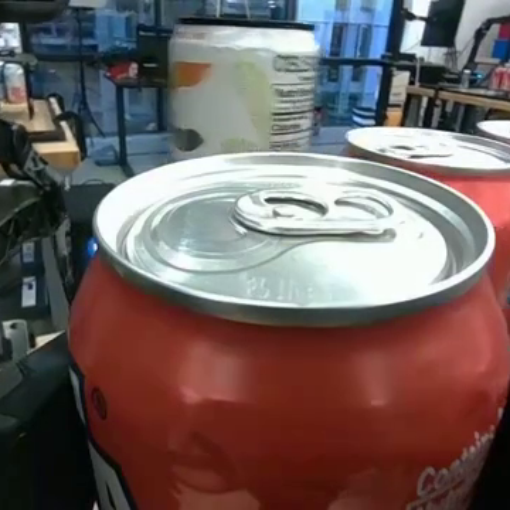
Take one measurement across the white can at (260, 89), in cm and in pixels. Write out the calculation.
Actual size: about 5.6 cm
Endpoints: (167, 89), (315, 89)
Apparent size = 315 - 167 = 148 px
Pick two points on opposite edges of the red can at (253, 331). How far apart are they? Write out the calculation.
Actual size: about 6.8 cm
Endpoints: (68, 331), (507, 331)
Apparent size = 507 - 68 = 439 px
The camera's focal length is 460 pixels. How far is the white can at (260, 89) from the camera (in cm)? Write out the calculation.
Distance = focal length * actual size / apparent size = 460 * 5.6 / 148 = 17.4 cm
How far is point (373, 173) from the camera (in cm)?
9.6
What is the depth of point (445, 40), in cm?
343.8
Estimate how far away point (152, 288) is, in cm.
6.1
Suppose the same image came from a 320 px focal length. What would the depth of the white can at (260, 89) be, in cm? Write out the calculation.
Distance = focal length * actual size / apparent size = 320 * 5.6 / 148 = 12.1 cm
